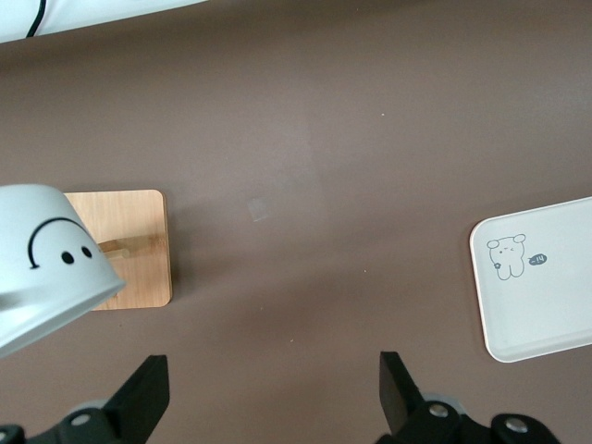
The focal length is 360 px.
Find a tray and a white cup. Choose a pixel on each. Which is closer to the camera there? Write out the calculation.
Tray: pixel (531, 254), depth ≈ 52.2 cm
White cup: pixel (56, 273), depth ≈ 23.4 cm
Comparison: 23.4 < 52.2
Answer: white cup
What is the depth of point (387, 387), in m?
0.137
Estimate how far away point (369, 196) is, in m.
0.501
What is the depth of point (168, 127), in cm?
47.6
